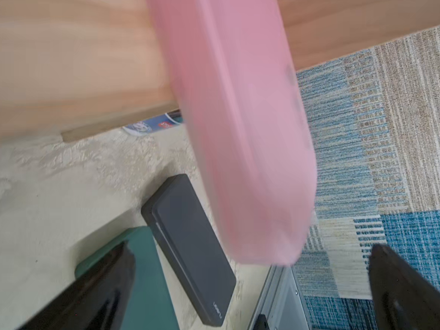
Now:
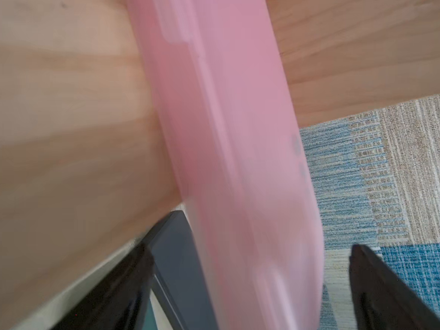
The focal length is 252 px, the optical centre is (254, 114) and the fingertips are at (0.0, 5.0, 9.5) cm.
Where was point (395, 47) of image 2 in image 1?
out of view
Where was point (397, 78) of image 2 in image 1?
[391, 14]
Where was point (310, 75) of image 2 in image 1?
[305, 16]
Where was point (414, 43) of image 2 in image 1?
out of view
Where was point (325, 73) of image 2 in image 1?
[320, 13]
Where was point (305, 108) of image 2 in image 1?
[302, 51]
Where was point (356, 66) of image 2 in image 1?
[351, 5]
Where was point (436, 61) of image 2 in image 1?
out of view
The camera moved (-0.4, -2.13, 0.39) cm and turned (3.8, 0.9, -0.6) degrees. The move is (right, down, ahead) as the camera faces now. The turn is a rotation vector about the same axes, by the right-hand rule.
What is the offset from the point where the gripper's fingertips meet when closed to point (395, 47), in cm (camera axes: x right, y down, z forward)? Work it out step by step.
In image 1: out of view, so can't triangulate
Estimated depth ≈ 12.6 cm
Right of the camera ≈ 7.1 cm
Down from the camera ≈ -3.1 cm
From the fingertips = (right, down, depth) − fingertips = (7.1, -3.1, 12.6) − (0.0, 5.0, 9.5) = (7.1, -8.1, 3.1) cm
Would closing now pinch that exact spot? no
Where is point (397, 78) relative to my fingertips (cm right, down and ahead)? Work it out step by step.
In image 1: (391, 14)
Lens distortion: small, but non-square pixels can throw off triangulation
Estimated depth ≈ 12.7 cm
Right of the camera = (x − centre x) × depth / focal length = (397 − 254) × 12.7 / 252 = 7.2 cm
Down from the camera = (y − centre y) × depth / focal length = (78 − 114) × 12.7 / 252 = -1.8 cm
From the fingertips = (right, down, depth) − fingertips = (7.2, -1.8, 12.7) − (0.0, 5.0, 9.5) = (7.2, -6.8, 3.2) cm
Would closing now pinch that exact spot? no
